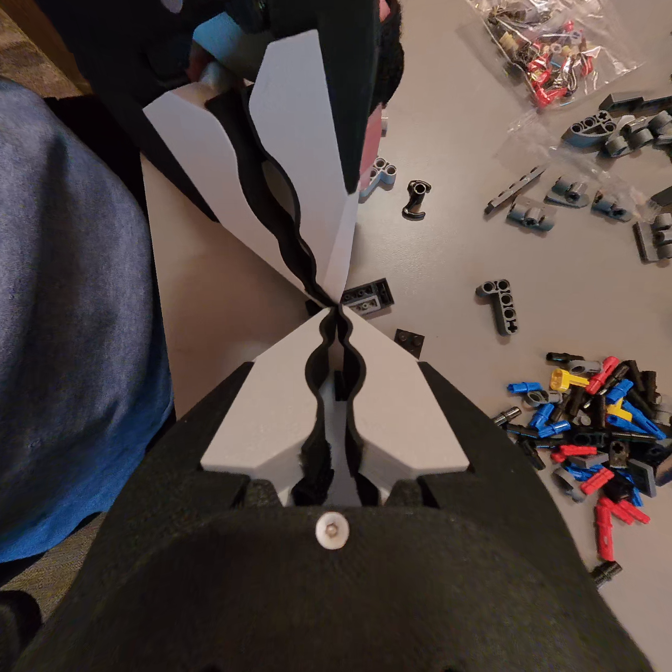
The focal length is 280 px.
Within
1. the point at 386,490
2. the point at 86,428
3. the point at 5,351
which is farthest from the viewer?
the point at 86,428

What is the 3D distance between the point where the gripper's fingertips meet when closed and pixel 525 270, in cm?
11.1

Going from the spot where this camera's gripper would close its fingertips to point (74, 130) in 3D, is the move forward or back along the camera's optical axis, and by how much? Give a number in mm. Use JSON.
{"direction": "forward", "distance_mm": 126}

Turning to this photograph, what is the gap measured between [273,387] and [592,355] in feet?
0.568

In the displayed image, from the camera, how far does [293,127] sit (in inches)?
3.37

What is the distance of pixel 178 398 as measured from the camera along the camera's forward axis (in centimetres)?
16.5

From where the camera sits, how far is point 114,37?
76mm

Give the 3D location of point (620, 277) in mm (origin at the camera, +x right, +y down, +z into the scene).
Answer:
(159, -33, 158)

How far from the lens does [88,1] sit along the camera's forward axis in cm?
7.1

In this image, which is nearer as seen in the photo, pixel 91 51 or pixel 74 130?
pixel 91 51

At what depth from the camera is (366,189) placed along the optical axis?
0.168m

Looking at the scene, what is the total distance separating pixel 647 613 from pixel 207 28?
0.988ft

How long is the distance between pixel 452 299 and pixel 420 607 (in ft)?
0.481

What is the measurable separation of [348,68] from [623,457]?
0.658 feet

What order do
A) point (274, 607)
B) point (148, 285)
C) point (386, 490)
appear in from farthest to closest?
point (148, 285) → point (386, 490) → point (274, 607)

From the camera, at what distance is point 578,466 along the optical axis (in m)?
0.140

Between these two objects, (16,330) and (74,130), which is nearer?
(16,330)

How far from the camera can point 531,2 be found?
0.572 feet

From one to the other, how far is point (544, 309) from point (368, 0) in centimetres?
15.8

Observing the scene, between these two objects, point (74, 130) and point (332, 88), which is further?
point (74, 130)

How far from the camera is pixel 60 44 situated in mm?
484

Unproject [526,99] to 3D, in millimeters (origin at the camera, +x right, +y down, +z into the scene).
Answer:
(119, -147, 175)

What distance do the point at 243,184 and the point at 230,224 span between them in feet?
0.062

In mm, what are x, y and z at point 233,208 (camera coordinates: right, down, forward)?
(-40, -50, 111)

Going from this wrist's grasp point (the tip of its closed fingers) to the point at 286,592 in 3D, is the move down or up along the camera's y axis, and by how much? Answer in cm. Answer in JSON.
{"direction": "down", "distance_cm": 5.4}

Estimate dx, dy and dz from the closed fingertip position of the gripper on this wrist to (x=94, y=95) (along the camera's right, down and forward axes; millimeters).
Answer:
(-256, -240, 146)

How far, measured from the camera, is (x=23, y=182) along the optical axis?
0.149 meters
